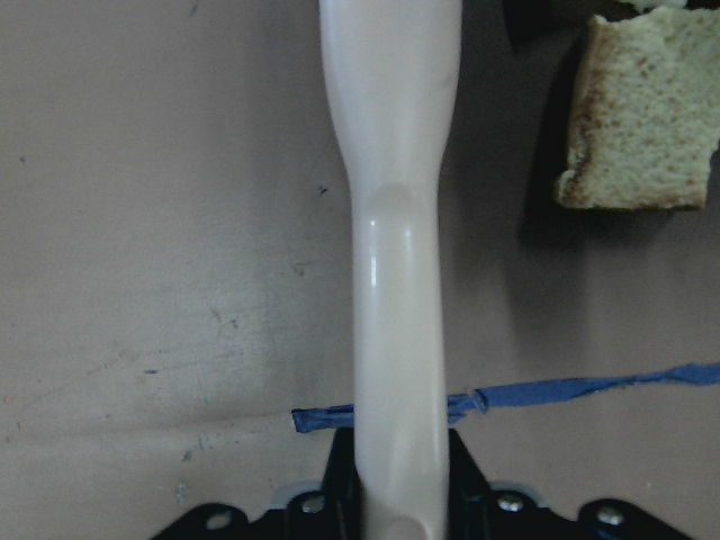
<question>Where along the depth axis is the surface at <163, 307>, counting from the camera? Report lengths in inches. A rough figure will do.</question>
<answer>9 in</answer>
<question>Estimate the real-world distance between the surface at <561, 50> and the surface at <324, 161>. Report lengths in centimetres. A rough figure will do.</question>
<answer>10 cm</answer>
